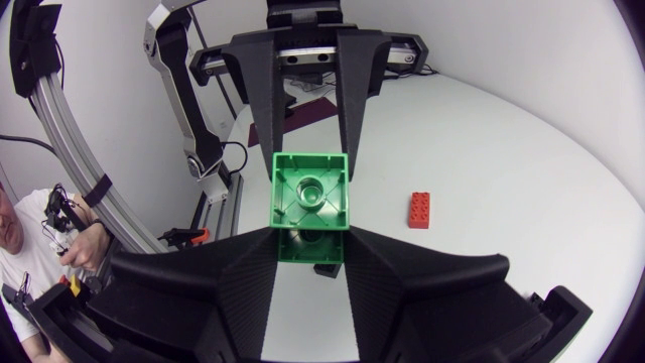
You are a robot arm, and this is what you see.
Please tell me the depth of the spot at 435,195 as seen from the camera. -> 36.6 cm
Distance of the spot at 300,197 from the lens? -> 9.5 cm
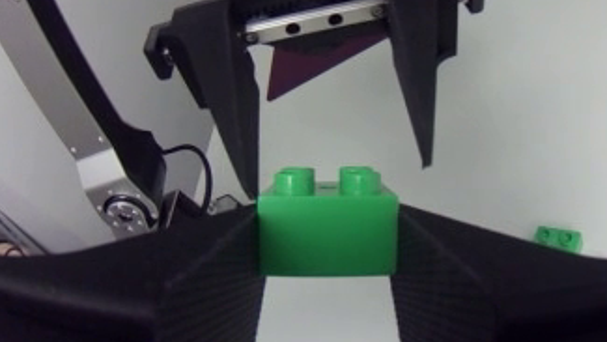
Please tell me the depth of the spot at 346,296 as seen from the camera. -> 34.0 cm
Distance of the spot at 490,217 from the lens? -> 30.1 cm
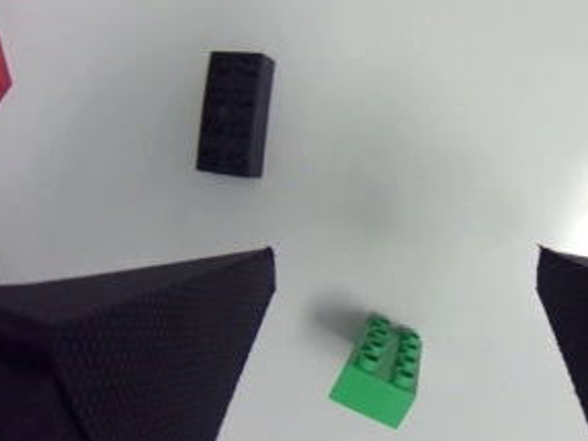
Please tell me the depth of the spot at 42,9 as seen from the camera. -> 29.7 cm
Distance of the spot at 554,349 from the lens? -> 21.2 cm
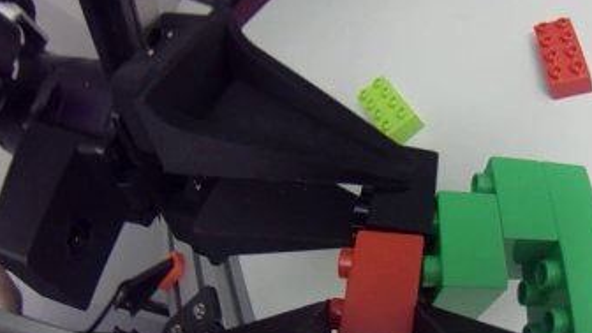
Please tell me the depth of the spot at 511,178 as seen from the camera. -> 10.8 cm
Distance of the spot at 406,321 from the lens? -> 9.4 cm
